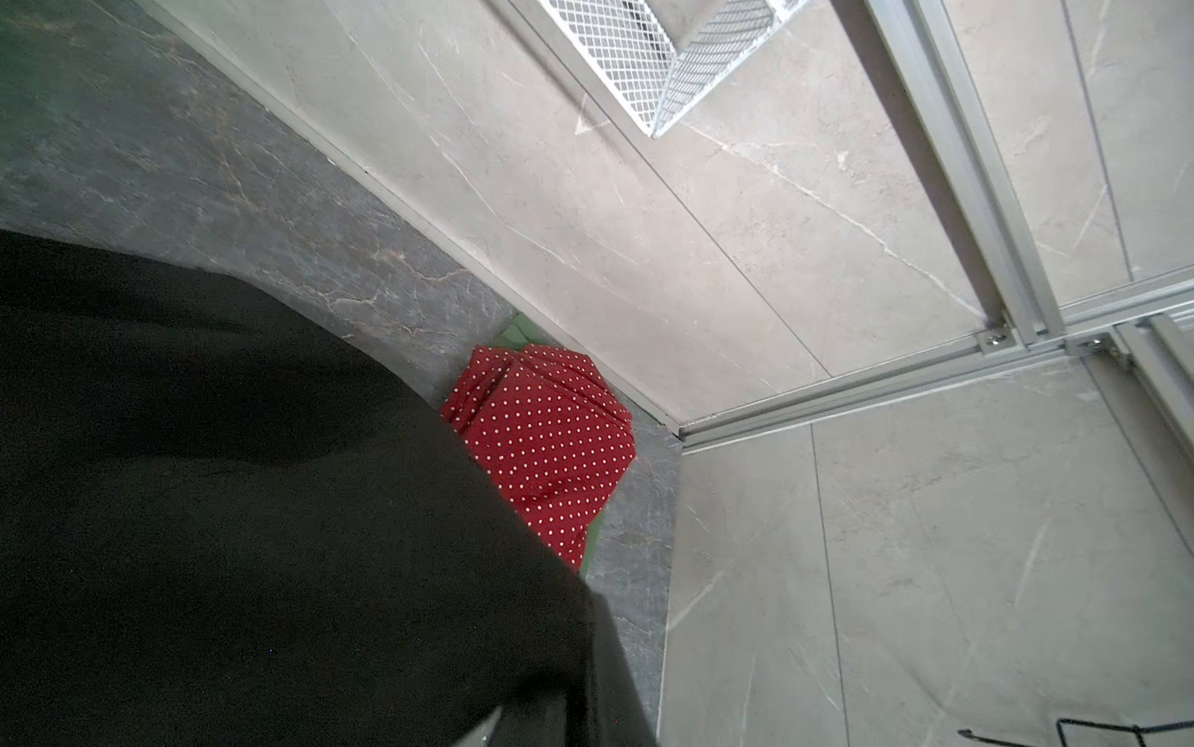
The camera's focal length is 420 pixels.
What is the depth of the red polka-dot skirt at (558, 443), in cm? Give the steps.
Actual span ≈ 19.7 cm
Endpoints: (486, 347), (604, 504)
Span in the image = √((604 - 486)² + (504 - 347)²) = 196 px
Distance = focal length · actual span / span in the image = 420 · 19.7 / 196 = 42.2 cm
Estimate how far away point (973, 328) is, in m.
0.444
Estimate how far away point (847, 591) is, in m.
0.457
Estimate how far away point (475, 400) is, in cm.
39.9
